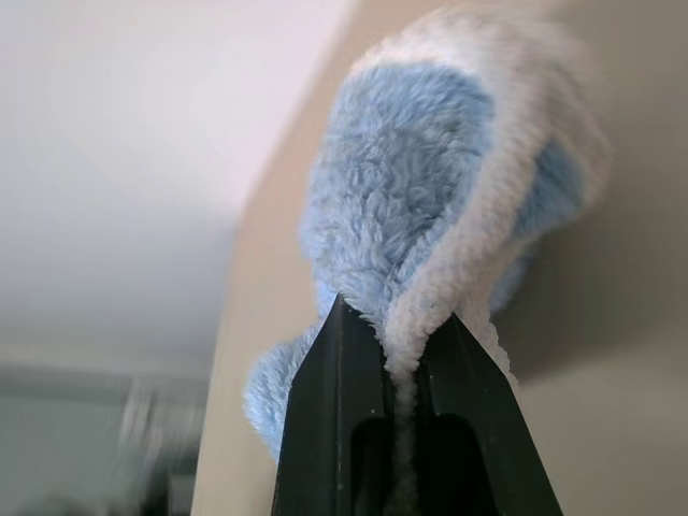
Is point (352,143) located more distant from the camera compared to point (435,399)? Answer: Yes.
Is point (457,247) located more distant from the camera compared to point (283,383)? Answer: No.
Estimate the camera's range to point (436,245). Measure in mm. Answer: 68 millimeters.
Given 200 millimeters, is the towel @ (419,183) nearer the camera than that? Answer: Yes.
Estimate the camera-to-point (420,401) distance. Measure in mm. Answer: 63 millimeters.
